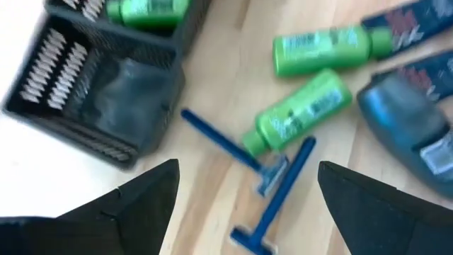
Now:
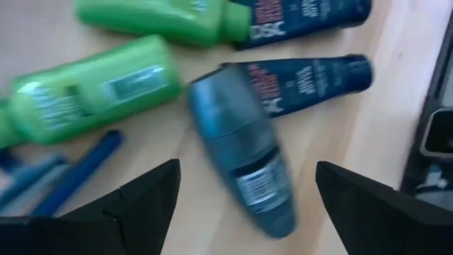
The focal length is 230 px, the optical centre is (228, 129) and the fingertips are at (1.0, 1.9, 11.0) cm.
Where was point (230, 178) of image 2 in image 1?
[410, 154]
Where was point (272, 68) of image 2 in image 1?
[420, 65]
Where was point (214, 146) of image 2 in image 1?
[391, 132]
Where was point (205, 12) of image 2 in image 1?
[357, 43]
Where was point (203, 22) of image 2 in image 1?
[357, 51]
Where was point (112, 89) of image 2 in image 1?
[312, 107]
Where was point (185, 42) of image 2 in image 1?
[344, 67]
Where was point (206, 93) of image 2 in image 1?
[376, 97]
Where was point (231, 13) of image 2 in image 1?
[375, 37]
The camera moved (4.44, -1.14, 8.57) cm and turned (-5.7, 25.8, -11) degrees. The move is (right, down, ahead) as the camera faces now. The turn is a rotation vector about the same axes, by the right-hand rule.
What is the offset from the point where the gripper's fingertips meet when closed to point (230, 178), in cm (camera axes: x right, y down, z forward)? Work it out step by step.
Same point in image 1: (410, 154)
Lens distortion: small
Without the rotation = (410, 154) rotated by (5.7, -25.8, 11) degrees = (275, 147)
Shift in x = 275 - 230 = 45 px
Pixels from centre = 275 - 228 = 47 px
Depth = (focal length * move right - pixels from centre * move ahead) / shift = (230 * 4.44 - 47 * 8.57) / 45 = (1021.2 - 402.79) / 45 = 618.41 / 45 = 13.7 cm
Right of the camera = (x - centre x) * depth / focal length = (230 - 228) * 13.7 / 230 = 0.1 cm
Down from the camera = (y - centre y) * depth / focal length = (178 - 129) * 13.7 / 230 = 2.9 cm
From the fingertips = (right, down, depth) - fingertips = (0.1, 2.9, 13.7) - (1.0, 1.9, 11.0) = (-0.9, 1.0, 2.7) cm
Between the fingers? no
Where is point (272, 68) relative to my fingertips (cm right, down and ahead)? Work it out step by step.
Same point in image 1: (420, 65)
Lens distortion: small, but the point shifts too little to triangulate reliably
Depth by eye ~ 16.2 cm
Right of the camera = (x - centre x) * depth / focal length = (272 - 228) * 16.2 / 230 = 3.1 cm
Down from the camera = (y - centre y) * depth / focal length = (68 - 129) * 16.2 / 230 = -4.3 cm
From the fingertips = (right, down, depth) - fingertips = (3.1, -4.3, 16.2) - (1.0, 1.9, 11.0) = (2.1, -6.2, 5.2) cm
Between the fingers? no
